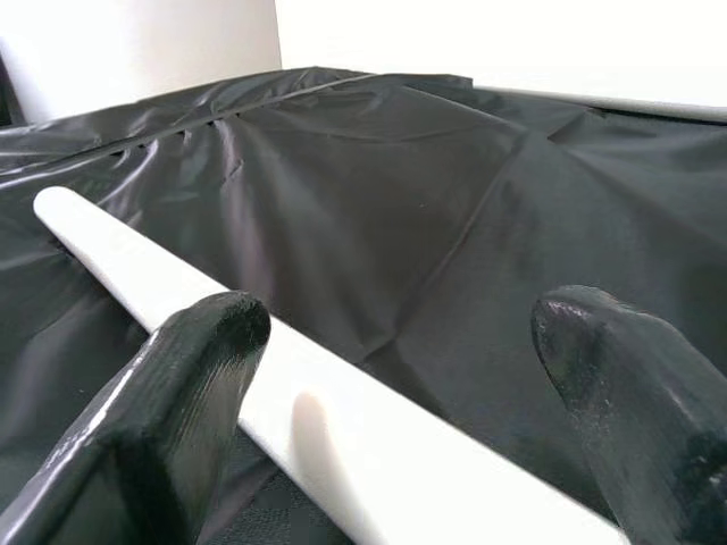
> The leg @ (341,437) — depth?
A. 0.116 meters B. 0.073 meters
A
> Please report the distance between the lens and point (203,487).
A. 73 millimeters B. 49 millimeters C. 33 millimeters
A
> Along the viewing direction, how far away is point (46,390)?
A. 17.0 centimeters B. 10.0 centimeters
A
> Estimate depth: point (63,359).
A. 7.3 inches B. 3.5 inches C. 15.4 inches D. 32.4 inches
A
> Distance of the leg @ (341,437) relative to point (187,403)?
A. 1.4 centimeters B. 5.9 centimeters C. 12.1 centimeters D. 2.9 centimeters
B
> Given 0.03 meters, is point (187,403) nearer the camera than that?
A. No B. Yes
A
